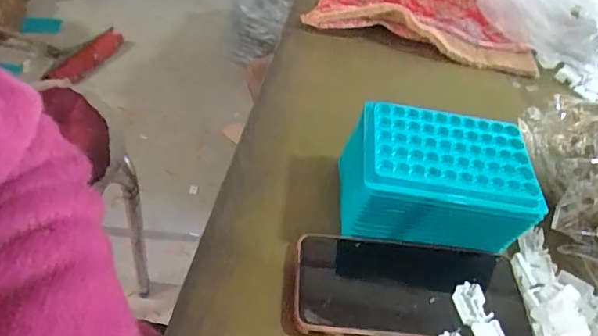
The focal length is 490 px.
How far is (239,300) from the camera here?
0.343 metres

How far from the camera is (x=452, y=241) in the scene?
372mm

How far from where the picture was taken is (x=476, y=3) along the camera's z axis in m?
0.685

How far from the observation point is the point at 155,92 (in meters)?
1.525

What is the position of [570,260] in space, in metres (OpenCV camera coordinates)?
(0.216, 0.074, 0.387)

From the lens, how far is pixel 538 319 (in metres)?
0.331

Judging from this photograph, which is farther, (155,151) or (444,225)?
(155,151)

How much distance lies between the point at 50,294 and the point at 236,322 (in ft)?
0.446

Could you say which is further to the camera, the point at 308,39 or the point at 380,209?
the point at 308,39

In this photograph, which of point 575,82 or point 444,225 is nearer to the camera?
point 444,225

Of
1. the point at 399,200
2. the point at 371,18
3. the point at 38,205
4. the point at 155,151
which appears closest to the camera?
the point at 38,205

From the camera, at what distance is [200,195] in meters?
1.300

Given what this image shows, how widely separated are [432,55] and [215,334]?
42.7cm

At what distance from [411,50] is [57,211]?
18.31 inches

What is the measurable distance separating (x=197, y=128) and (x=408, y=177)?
1.160 meters

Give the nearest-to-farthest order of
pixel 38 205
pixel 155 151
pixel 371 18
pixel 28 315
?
pixel 28 315, pixel 38 205, pixel 371 18, pixel 155 151

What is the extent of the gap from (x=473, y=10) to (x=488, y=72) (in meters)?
0.156

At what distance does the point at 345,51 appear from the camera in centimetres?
59.2

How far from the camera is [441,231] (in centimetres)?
36.3

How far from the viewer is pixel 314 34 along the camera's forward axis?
0.602m

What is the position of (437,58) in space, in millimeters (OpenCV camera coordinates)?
(168, -133, 591)

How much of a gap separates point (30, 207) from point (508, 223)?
308 mm

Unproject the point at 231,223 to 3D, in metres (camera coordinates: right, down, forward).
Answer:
(-0.054, 0.044, 0.389)
